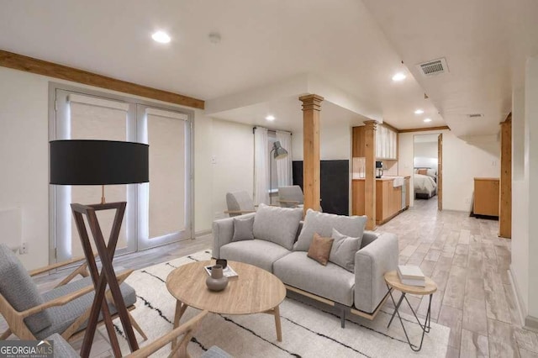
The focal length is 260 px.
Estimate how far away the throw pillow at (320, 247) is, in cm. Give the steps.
Endpoints: (329, 237), (322, 265)
True size: about 27.1 cm
Size in the image = sqrt((329 - 322)^2 + (265 - 237)^2) = 29 px
Distance from the camera = focal length * true size / size in the image = 260 * 27.1 / 29 = 243.0 cm
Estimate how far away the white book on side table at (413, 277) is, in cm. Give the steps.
Endpoints: (398, 275), (424, 275)
True size: about 20.0 cm
Size in the image = 424 - 398 = 26 px
Distance from the camera = focal length * true size / size in the image = 260 * 20.0 / 26 = 200.0 cm
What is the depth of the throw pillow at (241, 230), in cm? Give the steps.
Endpoints: (243, 216), (243, 240)
True size: about 30.3 cm
Size in the image = 240 - 216 = 24 px
Distance from the camera = focal length * true size / size in the image = 260 * 30.3 / 24 = 328.2 cm
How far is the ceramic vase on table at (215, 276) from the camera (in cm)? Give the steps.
Endpoints: (217, 264), (217, 292)
True size: about 19.8 cm
Size in the image = 292 - 264 = 28 px
Distance from the camera = focal length * true size / size in the image = 260 * 19.8 / 28 = 183.9 cm
